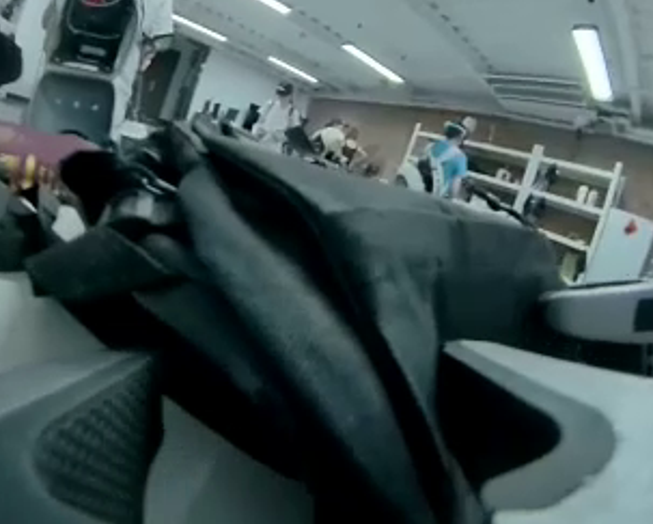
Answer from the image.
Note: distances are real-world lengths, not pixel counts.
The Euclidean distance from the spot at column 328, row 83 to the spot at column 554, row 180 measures 150.8 inches.
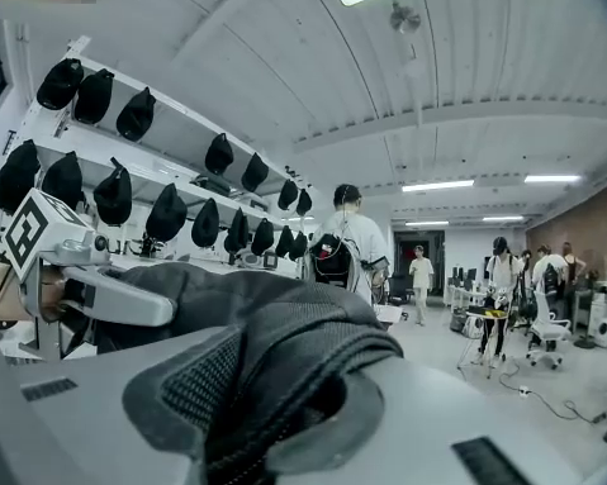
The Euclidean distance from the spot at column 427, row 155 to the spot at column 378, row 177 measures 43.1 inches.
